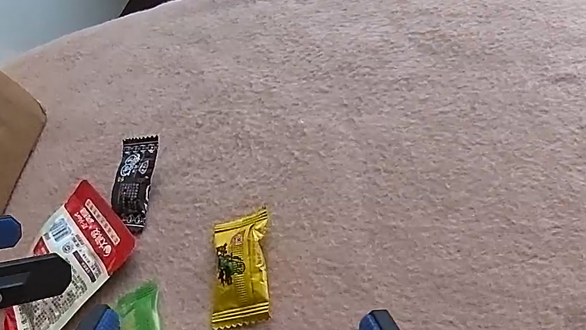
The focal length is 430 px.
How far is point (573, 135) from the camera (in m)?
0.13
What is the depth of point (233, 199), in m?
0.20
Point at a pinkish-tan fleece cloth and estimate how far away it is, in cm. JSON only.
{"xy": [536, 157], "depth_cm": 13.7}
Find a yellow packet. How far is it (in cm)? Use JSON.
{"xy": [242, 298], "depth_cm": 16.8}
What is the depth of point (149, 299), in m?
0.19
